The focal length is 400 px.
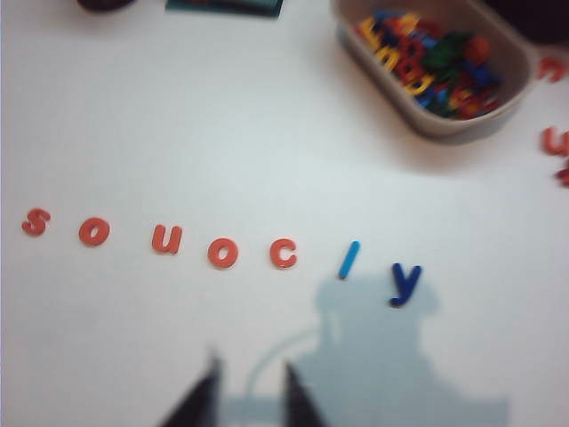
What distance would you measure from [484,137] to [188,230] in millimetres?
271

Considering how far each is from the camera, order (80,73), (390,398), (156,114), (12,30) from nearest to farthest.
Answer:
1. (390,398)
2. (156,114)
3. (80,73)
4. (12,30)

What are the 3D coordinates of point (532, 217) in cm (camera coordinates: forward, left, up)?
(32.7, -19.6, -0.4)

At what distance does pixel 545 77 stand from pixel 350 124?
0.187m

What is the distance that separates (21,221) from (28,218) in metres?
0.011

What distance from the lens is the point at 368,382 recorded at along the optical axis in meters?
0.293

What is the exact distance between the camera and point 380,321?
12.10 inches

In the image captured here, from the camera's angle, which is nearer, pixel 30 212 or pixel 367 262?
pixel 367 262

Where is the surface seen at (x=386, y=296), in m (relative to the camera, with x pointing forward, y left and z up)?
(0.314, -0.075, -0.065)

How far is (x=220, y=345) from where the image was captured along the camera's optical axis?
311 millimetres

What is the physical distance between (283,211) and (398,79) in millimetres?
163

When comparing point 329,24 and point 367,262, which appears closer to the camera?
point 367,262

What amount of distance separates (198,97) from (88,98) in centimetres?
11.5

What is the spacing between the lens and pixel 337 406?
0.289 metres

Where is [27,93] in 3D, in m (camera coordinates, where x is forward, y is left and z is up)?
(0.423, 0.274, 0.124)

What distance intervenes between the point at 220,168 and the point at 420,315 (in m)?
0.211

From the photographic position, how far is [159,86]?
0.412m

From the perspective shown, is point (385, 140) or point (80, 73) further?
point (80, 73)

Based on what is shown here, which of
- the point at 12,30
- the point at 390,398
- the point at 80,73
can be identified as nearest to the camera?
the point at 390,398

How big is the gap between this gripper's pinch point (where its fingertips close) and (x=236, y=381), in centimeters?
22.5

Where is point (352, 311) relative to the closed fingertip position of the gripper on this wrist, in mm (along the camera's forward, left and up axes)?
(216, -57, -39)

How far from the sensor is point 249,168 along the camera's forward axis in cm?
36.7

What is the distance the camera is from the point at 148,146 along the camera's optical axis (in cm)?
38.5

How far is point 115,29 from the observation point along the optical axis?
1.476 feet

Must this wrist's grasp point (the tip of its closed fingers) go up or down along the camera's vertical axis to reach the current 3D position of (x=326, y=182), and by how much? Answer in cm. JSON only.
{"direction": "up", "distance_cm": 6.3}

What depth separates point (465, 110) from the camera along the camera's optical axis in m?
0.352

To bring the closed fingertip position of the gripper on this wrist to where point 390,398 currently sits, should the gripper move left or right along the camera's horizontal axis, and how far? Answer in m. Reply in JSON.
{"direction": "right", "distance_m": 0.081}
